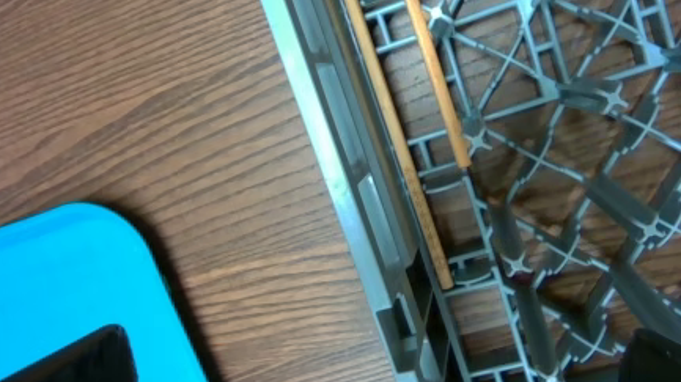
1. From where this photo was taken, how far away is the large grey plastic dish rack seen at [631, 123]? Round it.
25 cm
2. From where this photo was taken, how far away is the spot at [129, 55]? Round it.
32 cm
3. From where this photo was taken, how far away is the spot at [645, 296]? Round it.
25 cm
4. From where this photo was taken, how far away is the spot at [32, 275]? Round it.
38 cm
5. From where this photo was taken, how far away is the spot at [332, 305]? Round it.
33 cm
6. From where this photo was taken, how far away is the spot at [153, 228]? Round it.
35 cm
